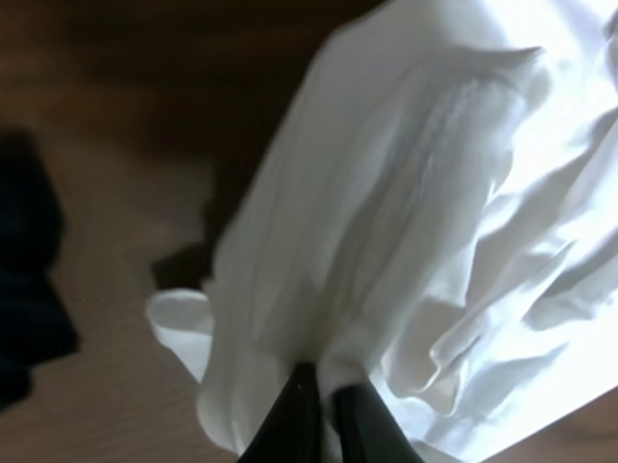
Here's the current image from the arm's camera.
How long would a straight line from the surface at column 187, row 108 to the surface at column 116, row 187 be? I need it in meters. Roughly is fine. 0.04 meters
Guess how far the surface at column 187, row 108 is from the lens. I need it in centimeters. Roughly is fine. 17 centimeters
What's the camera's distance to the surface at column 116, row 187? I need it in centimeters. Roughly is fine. 17 centimeters
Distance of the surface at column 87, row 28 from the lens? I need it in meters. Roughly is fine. 0.16 meters
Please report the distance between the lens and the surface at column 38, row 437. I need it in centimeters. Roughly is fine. 20 centimeters
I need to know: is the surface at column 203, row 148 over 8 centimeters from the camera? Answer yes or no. yes
